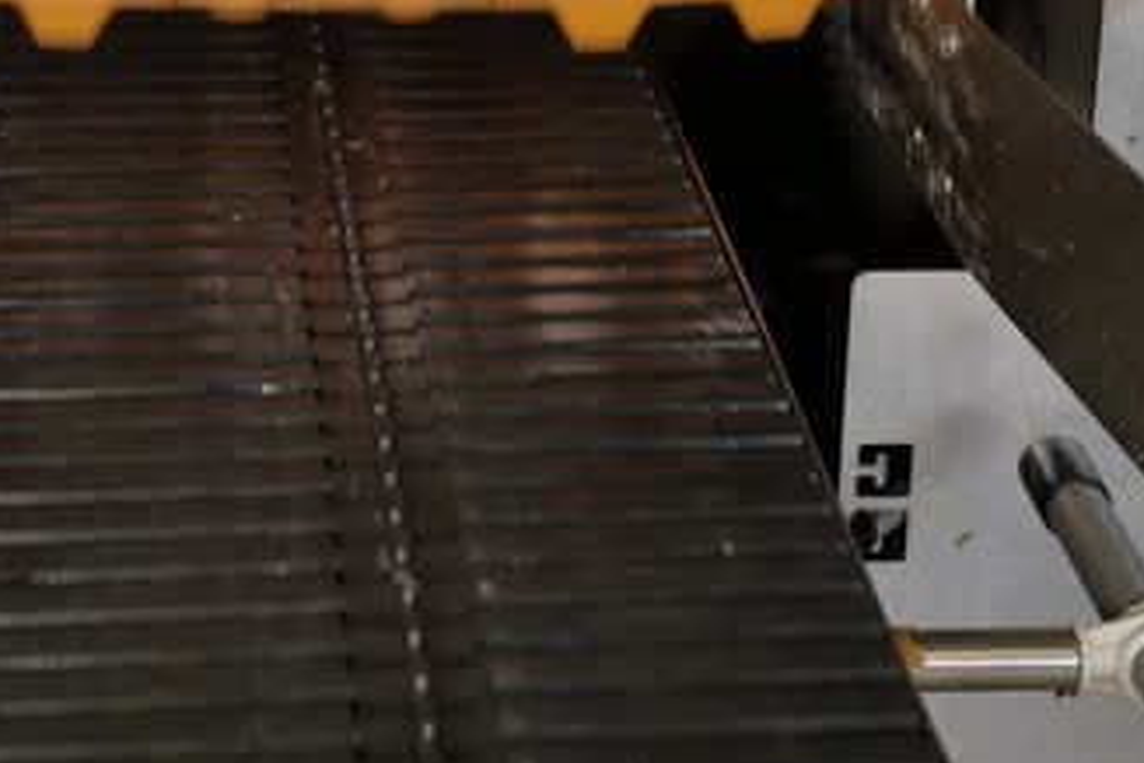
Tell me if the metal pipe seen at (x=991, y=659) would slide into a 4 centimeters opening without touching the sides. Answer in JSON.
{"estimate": true}
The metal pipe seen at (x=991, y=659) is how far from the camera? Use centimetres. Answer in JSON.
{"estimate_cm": 116.0}
